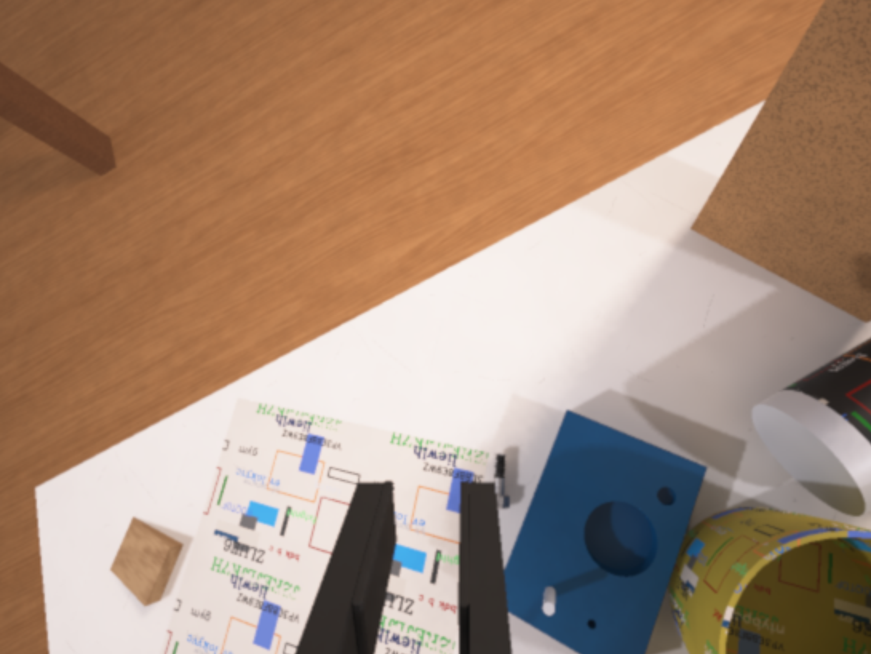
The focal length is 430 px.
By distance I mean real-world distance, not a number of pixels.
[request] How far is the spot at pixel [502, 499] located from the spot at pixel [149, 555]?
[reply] about 273 millimeters
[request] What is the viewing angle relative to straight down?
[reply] about 22 degrees
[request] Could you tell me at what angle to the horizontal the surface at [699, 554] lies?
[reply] about 88 degrees
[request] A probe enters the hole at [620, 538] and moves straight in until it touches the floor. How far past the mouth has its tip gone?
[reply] about 15 millimeters
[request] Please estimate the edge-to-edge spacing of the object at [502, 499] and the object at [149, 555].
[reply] about 240 millimeters
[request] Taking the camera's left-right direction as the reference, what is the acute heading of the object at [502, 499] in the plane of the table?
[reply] about 85 degrees
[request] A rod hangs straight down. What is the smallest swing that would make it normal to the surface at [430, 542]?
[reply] about 0 degrees
